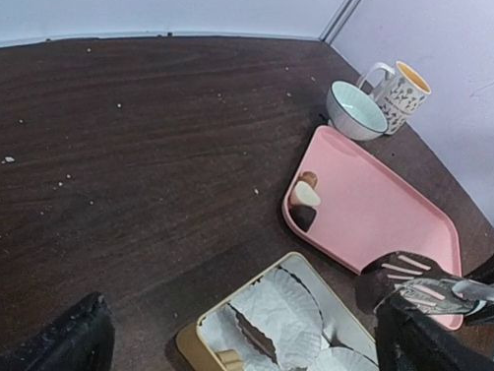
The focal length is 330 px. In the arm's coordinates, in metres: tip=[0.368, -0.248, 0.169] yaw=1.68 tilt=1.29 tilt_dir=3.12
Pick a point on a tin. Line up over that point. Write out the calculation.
Tin: pixel (192, 343)
Spot straight below the gripper: below the image
Gap right in the image ≈ 0.018 m
Gap up in the image ≈ 0.019 m
Image right, in the arm's axes = (cos(yaw), sin(yaw)) = (cos(1.68), sin(1.68)) = (-0.109, 0.994)
Image up, in the arm's axes = (-sin(yaw), cos(yaw)) = (-0.994, -0.109)
Move = gap right · image right + gap up · image up = 0.018 · (-0.109, 0.994) + 0.019 · (-0.994, -0.109) = (-0.021, 0.016) m
Goal = tip + move = (0.368, -0.248) + (-0.021, 0.016) = (0.347, -0.232) m
Length of the move = √((-0.021)² + 0.016²) = 0.026 m
Lined up to begin with (within 0.02 m)? 0.026 ≥ 0.02, so no
